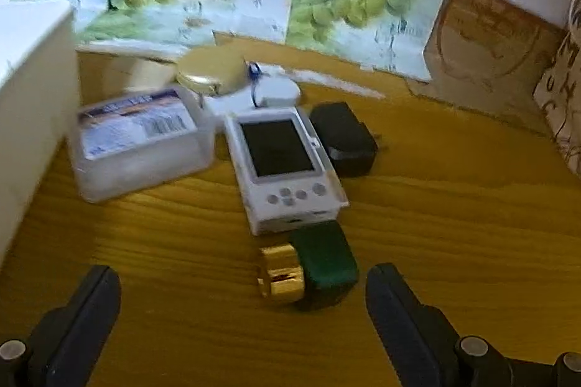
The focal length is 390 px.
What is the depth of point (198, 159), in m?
0.244
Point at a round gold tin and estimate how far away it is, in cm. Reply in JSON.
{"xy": [211, 66], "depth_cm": 27.5}
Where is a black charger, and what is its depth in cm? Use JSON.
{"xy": [344, 137], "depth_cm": 25.3}
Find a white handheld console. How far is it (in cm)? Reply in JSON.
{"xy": [282, 163], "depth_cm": 23.0}
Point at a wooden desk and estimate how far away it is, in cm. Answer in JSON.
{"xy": [239, 379], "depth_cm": 16.6}
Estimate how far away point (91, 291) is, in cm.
9.0
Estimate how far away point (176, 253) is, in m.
0.211
